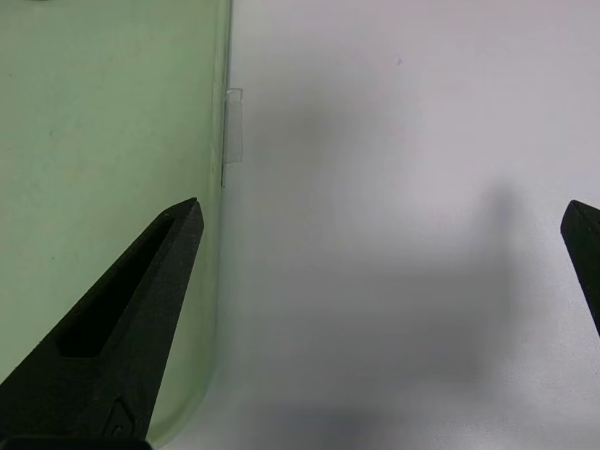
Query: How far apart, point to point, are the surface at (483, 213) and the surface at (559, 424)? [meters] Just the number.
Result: 0.077
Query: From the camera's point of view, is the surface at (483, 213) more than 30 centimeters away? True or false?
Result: False
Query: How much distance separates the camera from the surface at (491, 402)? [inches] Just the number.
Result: 6.1
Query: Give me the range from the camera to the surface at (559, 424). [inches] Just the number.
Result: 5.9
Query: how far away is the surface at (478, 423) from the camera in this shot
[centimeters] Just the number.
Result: 15.5
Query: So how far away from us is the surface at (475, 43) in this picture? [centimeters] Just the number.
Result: 17.6
